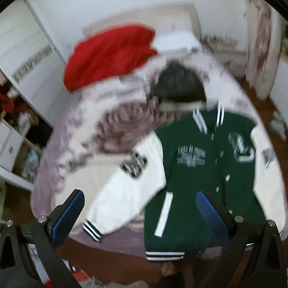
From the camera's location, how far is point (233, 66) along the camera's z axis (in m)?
1.486

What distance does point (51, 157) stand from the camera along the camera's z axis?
30.73 inches

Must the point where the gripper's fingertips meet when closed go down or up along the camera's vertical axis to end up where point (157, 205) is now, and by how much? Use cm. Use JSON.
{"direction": "down", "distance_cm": 17.9}

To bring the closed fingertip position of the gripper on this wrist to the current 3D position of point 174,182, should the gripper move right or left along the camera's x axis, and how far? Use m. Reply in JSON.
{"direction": "right", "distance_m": 0.117}

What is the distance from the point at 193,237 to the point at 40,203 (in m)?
0.862

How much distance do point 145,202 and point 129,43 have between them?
4.844ft

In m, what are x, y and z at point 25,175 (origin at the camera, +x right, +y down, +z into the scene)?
(-1.386, 0.350, 1.102)

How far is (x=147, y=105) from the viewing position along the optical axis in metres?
0.754

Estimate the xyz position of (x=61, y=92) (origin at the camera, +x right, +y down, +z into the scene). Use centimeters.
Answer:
(-136.3, -88.8, 185.9)

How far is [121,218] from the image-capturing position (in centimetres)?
46.2

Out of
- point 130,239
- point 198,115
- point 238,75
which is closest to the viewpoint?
point 130,239

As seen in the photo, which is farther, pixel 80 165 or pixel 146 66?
pixel 146 66

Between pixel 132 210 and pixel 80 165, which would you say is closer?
pixel 132 210

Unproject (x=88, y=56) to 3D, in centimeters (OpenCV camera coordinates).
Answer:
(-53.0, -85.3, 103.2)

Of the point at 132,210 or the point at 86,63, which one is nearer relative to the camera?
the point at 132,210

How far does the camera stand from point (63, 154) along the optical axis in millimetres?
752

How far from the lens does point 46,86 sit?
1.527 meters

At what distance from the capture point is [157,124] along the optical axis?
666 mm

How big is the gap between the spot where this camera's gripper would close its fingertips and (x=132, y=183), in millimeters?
416

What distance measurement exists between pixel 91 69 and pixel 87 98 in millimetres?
355

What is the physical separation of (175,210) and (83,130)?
69.6 centimetres

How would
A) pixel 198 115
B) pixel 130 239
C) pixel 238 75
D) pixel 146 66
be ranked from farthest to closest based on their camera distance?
pixel 238 75 → pixel 146 66 → pixel 198 115 → pixel 130 239

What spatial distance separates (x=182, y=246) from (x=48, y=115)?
213.6 cm

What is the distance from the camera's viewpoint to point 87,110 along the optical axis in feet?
2.951

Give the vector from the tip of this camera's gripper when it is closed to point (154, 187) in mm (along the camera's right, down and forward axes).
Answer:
(46, 119, 362)

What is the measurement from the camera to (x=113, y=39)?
3.536 feet

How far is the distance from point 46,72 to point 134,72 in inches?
63.42
